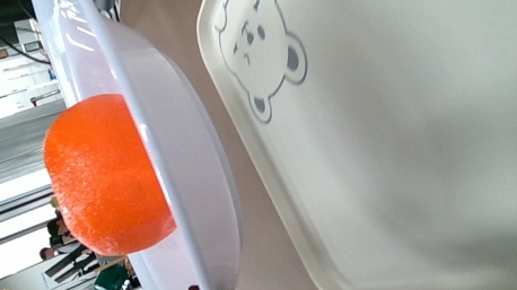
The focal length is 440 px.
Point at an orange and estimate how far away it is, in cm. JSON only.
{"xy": [106, 187], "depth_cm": 17.4}
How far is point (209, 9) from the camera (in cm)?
37.0
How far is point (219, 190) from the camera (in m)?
0.14
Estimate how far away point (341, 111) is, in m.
0.26
